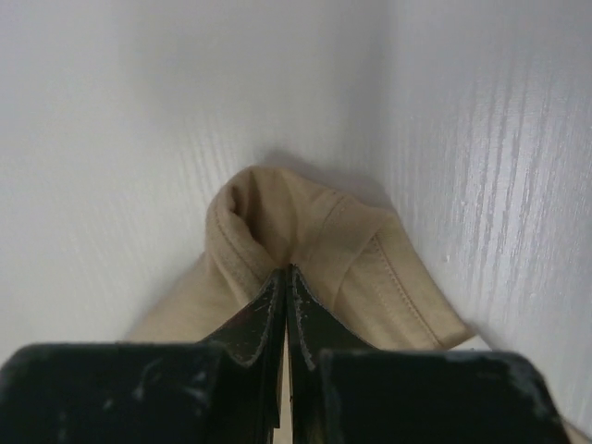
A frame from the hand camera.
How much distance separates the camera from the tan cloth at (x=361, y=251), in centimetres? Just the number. 14.3
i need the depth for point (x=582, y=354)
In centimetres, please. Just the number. 14.1
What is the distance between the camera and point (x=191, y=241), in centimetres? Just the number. 16.9
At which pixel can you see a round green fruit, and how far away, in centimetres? not visible
